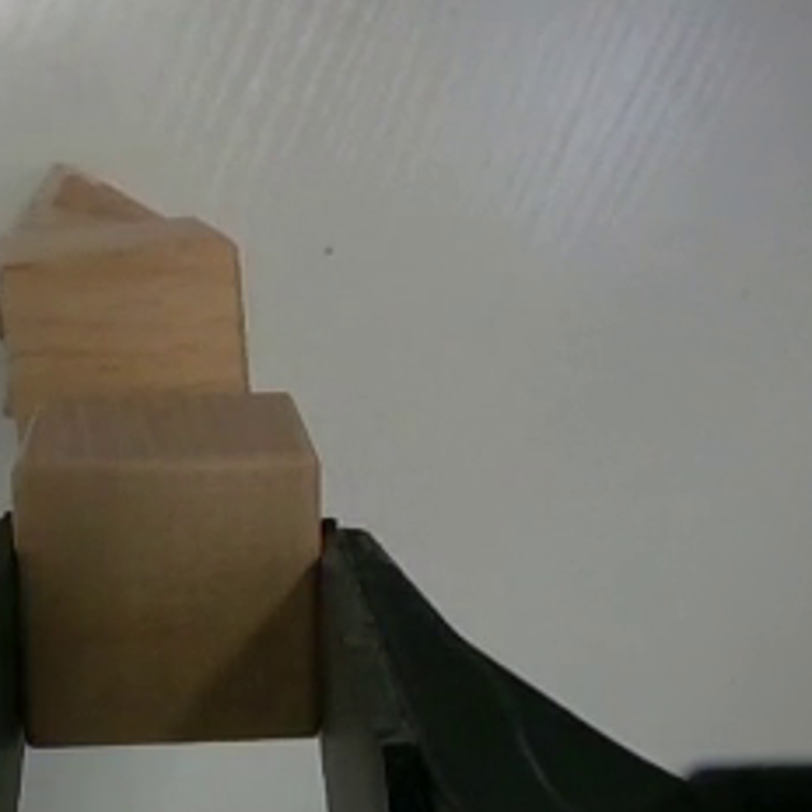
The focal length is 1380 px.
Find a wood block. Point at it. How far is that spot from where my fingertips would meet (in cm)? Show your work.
Where the fingertips would meet: pixel (171, 557), depth ≈ 14.9 cm
Wood block: pixel (117, 306), depth ≈ 16.9 cm
Forward = object depth - fingertip depth = 16.9 - 14.9 = 2.0 cm
Right of the fingertips ≈ -0.8 cm
Down from the fingertips ≈ -2.8 cm
Total distance = √(forward² + right² + down²) = √(2.0² + (-0.8)² + (-2.8)²) = 3.5 cm
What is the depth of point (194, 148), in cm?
28.4
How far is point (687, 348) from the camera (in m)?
0.317
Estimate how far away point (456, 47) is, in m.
0.290
